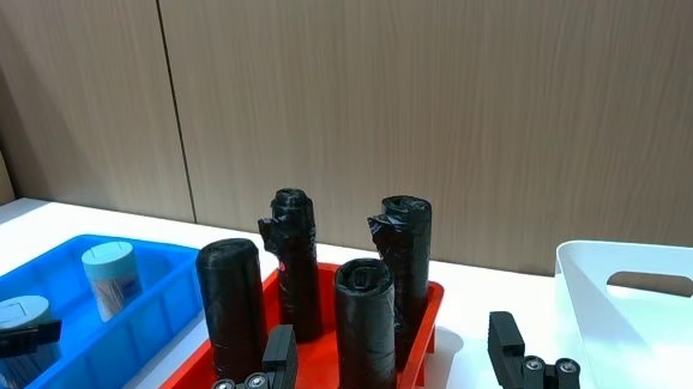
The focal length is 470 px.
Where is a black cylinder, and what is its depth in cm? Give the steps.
Location: (363, 280)
Edge pixels: (338, 348), (393, 348)
Apparent span = 393 − 338 = 55 px
Actual span ≈ 3.8 cm
Distance from the camera = focal length × actual span / apparent span = 470 × 3.8 / 55 = 32.5 cm
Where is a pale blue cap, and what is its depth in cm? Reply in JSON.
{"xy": [110, 260], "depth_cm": 49.4}
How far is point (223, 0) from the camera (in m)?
0.62
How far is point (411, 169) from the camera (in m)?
0.62
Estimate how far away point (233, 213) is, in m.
0.74
